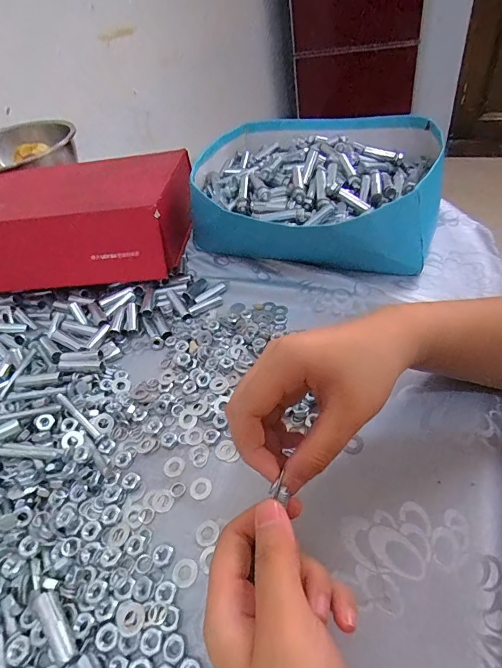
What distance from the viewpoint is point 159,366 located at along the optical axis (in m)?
0.37

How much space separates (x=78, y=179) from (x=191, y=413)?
1.213 ft

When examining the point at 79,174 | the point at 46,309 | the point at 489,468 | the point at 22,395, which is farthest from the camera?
the point at 79,174

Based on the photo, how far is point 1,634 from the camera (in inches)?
9.06

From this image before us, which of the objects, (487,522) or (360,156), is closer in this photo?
(487,522)

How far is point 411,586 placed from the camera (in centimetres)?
21.6

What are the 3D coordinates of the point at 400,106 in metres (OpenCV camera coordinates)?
(0.789, -1.199, 1.991)

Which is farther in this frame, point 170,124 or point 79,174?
point 170,124

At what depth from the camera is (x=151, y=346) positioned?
1.282 feet

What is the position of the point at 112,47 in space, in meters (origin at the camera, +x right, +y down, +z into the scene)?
(-0.353, -0.732, 0.992)

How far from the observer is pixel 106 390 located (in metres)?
0.35

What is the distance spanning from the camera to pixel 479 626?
0.654 feet

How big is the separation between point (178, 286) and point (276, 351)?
27.5 centimetres

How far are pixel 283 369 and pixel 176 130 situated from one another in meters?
1.35

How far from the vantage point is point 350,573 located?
0.22 m

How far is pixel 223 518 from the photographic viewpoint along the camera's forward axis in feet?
0.86

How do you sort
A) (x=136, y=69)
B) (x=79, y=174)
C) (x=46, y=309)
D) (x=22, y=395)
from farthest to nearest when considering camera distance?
(x=136, y=69)
(x=79, y=174)
(x=46, y=309)
(x=22, y=395)

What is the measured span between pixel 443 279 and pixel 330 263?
12.0 centimetres

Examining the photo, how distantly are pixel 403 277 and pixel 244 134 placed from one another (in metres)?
0.33

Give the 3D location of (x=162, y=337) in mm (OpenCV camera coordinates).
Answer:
(-91, 4, 392)

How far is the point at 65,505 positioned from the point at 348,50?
2.01 m

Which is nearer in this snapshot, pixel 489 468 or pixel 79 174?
pixel 489 468

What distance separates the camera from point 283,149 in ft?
1.73
